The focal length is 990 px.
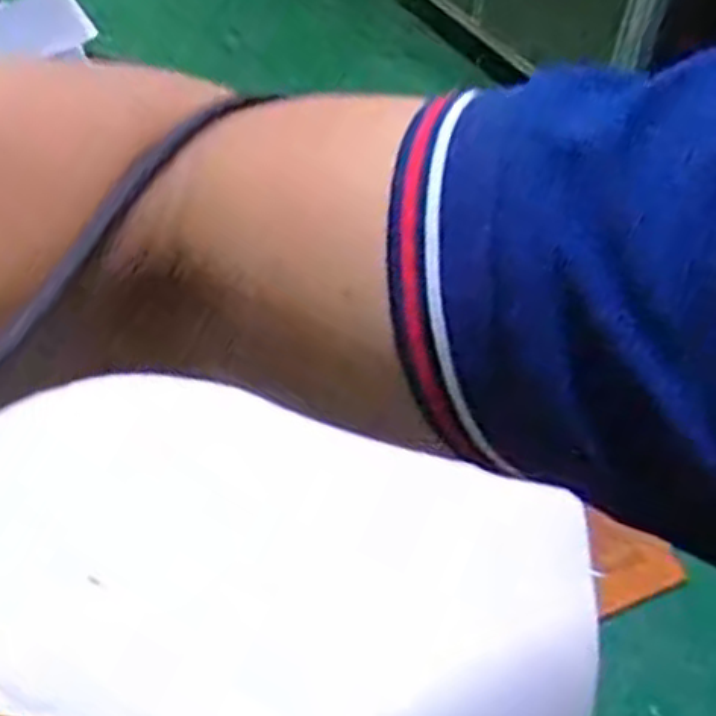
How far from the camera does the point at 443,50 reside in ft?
8.544

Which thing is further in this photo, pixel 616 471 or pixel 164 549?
pixel 164 549

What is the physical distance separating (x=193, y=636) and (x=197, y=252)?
0.586 meters

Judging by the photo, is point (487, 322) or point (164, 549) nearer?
point (487, 322)

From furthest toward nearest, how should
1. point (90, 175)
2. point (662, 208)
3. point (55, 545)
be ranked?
point (55, 545) → point (90, 175) → point (662, 208)

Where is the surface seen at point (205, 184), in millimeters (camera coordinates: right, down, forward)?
(-35, -40, 225)

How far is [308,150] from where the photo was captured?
23.0 cm

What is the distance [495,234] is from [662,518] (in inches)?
2.72

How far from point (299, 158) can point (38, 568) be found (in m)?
0.571

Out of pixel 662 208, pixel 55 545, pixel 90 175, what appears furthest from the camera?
pixel 55 545

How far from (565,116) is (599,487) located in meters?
0.079

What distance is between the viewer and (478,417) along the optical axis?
21.3 cm

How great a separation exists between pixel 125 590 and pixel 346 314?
0.573 metres

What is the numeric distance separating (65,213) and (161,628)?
0.591 metres

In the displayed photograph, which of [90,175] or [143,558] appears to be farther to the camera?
[143,558]

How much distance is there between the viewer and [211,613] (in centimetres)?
75.6

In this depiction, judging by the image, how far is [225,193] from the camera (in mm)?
225

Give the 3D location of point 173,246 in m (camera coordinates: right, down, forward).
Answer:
(-0.042, -0.025, 0.222)

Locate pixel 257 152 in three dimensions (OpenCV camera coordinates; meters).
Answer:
(-0.024, -0.049, 0.230)

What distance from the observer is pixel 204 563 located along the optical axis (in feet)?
2.445

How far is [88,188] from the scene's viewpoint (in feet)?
0.715

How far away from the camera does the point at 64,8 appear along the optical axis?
1292mm

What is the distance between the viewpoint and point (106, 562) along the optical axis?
28.78 inches
